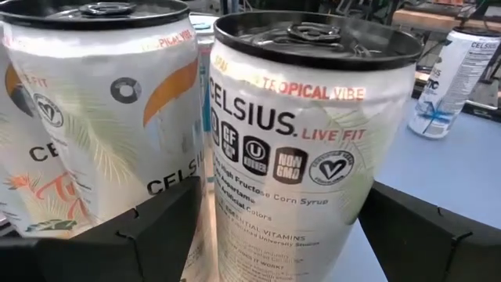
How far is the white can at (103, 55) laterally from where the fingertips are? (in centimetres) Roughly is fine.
left by 5 centimetres
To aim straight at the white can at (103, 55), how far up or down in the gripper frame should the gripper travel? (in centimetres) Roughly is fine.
up by 5 centimetres
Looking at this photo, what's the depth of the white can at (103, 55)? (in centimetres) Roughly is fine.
6 centimetres
